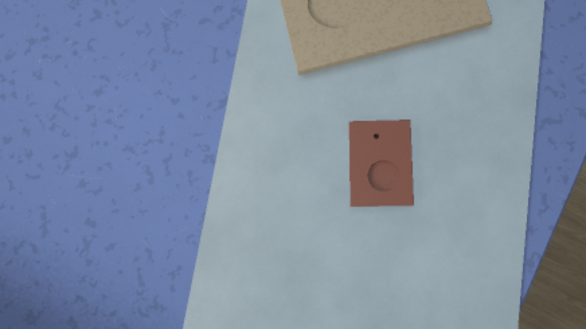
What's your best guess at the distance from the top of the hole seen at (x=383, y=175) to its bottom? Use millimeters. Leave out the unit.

4

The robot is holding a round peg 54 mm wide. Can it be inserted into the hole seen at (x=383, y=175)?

No

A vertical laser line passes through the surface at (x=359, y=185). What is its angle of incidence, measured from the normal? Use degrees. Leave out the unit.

0

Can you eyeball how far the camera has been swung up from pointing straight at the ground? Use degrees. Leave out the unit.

13

